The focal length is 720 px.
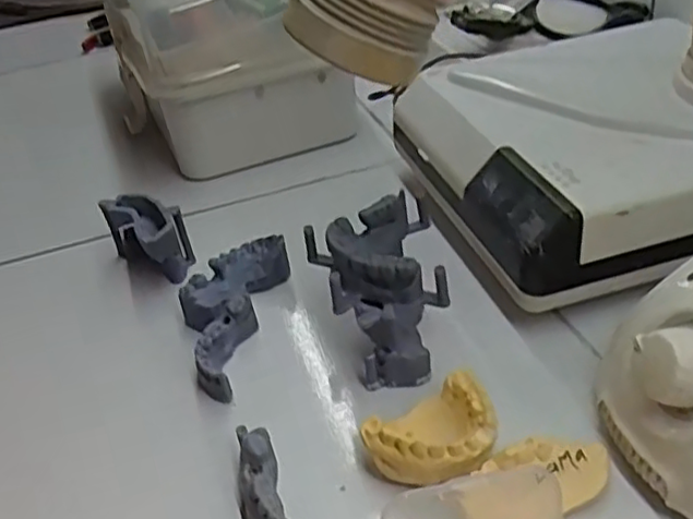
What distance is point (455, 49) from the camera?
0.518 meters

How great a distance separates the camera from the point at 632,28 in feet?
1.580

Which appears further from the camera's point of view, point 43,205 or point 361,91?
point 43,205

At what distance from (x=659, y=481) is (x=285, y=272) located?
224 mm

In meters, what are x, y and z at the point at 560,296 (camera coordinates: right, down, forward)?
(0.103, 0.018, 0.350)

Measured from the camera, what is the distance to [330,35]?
0.280 m

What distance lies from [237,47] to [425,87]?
0.136 meters

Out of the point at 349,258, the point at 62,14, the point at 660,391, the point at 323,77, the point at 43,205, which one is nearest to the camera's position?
the point at 660,391

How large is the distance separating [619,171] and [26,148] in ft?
2.276

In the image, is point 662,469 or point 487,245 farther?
point 487,245

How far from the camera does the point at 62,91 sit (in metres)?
0.724

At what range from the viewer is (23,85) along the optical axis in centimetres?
72.1

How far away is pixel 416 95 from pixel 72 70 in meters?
0.408

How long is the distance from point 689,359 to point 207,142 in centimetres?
38.6

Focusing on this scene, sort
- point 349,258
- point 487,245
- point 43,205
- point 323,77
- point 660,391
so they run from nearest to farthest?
point 660,391 < point 349,258 < point 487,245 < point 323,77 < point 43,205

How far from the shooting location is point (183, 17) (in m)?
0.480

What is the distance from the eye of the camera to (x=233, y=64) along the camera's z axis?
1.576ft

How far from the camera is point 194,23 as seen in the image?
491 mm

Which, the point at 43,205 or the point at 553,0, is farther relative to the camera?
the point at 43,205

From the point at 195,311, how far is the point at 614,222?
0.702 feet

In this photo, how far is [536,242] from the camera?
335 millimetres

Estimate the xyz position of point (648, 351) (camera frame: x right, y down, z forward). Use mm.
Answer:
(110, 34, 264)

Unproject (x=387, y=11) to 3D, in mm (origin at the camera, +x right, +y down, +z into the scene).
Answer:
(16, -95, 276)
